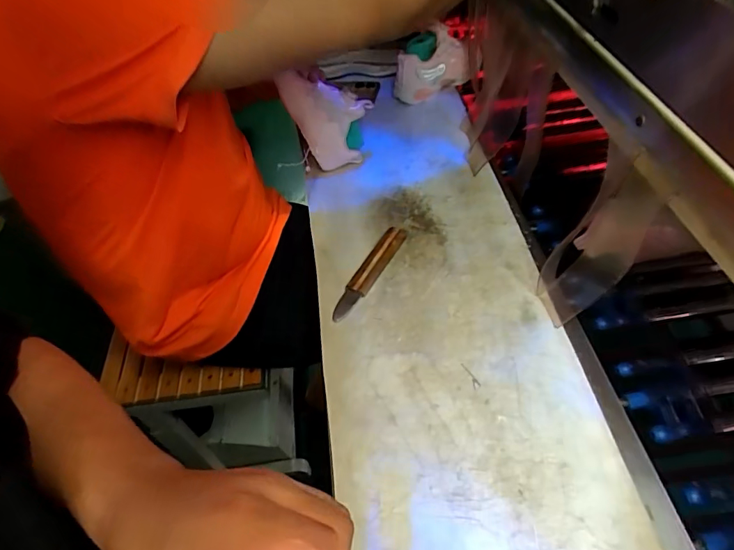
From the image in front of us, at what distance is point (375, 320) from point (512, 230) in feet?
0.772

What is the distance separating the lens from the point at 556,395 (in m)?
0.474

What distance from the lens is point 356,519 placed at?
0.413 metres

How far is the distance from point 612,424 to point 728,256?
0.209m

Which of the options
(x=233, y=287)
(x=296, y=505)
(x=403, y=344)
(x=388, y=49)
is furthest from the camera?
(x=388, y=49)

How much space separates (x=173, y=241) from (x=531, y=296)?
1.523 ft

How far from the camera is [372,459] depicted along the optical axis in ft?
1.458

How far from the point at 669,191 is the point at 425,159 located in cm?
42.1

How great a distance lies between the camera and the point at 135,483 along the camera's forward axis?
26.0 centimetres

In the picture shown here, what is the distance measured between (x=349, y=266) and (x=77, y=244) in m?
0.339

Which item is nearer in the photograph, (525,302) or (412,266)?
(525,302)

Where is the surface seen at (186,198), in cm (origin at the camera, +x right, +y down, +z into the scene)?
(-22.5, -9.5, 57.8)

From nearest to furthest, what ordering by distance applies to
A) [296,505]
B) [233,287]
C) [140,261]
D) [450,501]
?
[296,505] < [450,501] < [140,261] < [233,287]

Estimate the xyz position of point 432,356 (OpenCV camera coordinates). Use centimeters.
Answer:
(7.2, 9.0, 51.2)

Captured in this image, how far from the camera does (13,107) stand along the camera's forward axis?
0.457 m

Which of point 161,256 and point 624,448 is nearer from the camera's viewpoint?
point 624,448

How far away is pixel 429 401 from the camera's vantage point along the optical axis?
0.480 metres

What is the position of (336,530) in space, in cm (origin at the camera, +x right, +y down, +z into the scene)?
(-1.6, 13.4, 24.1)

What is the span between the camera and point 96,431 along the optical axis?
0.977 feet

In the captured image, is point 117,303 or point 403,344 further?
point 117,303

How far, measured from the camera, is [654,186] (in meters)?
0.408

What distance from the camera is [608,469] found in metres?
0.422

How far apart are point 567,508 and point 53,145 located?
0.602 metres
